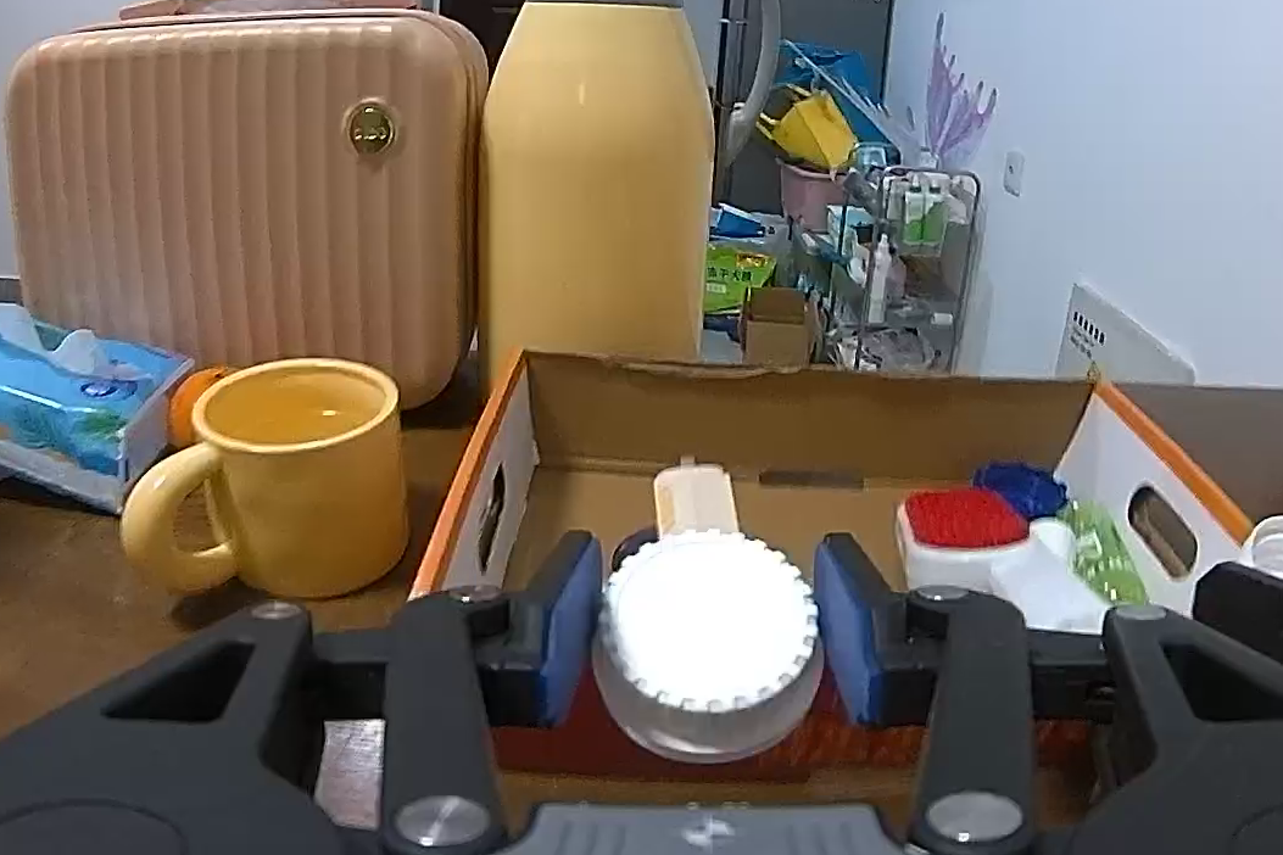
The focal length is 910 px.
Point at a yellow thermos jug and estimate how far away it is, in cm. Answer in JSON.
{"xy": [601, 141], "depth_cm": 47.8}
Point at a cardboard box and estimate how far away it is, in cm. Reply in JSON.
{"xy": [814, 403], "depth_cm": 48.5}
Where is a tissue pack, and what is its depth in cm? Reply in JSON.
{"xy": [59, 403], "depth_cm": 36.9}
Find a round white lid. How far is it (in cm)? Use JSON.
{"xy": [710, 647], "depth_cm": 12.5}
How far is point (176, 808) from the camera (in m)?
0.053
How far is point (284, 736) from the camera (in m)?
0.074
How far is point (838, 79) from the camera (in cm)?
232.8
